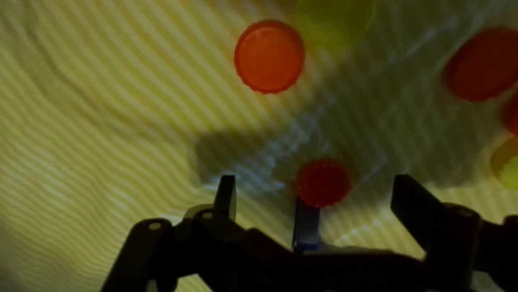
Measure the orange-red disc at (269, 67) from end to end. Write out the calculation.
Real size ≈ 3.2 cm
Opposite edges: (269, 20), (269, 93)
Apparent size = 93 - 20 = 73 px
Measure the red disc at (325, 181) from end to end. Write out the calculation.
Real size ≈ 3.2 cm
Opposite edges: (296, 193), (347, 173)
Apparent size = sqrt((347 - 296)^2 + (193 - 173)^2) = 55 px
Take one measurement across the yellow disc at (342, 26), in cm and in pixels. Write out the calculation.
Real size ≈ 2.9 cm
Opposite edges: (297, 26), (368, 26)
Apparent size = 368 - 297 = 71 px
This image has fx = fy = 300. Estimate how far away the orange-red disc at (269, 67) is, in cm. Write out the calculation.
Depth = focal length * real size / apparent size = 300 * 3.2 / 73 = 13.2 cm
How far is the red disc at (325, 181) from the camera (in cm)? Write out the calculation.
Depth = focal length * real size / apparent size = 300 * 3.2 / 55 = 17.5 cm
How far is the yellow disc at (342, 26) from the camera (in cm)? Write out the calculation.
Depth = focal length * real size / apparent size = 300 * 2.9 / 71 = 12.3 cm
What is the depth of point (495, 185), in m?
0.162
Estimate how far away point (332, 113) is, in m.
0.150
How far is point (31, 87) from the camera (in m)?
0.157
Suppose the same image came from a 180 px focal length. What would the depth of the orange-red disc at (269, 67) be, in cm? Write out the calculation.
Depth = focal length * real size / apparent size = 180 * 3.2 / 73 = 7.9 cm
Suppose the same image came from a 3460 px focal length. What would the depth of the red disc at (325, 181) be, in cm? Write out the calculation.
Depth = focal length * real size / apparent size = 3460 * 3.2 / 55 = 201.3 cm
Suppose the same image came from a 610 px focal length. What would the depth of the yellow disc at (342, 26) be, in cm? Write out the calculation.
Depth = focal length * real size / apparent size = 610 * 2.9 / 71 = 24.9 cm
